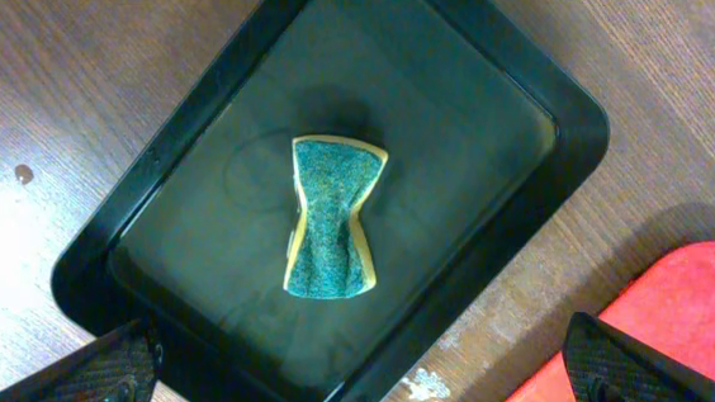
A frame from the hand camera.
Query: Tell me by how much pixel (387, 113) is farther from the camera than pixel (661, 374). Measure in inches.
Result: About 7.2 in
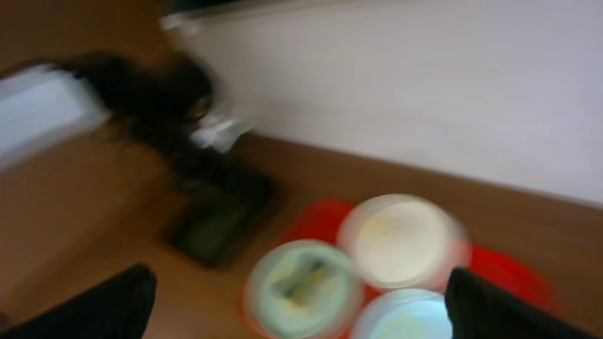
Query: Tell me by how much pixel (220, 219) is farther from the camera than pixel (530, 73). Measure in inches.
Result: About 12.2 in
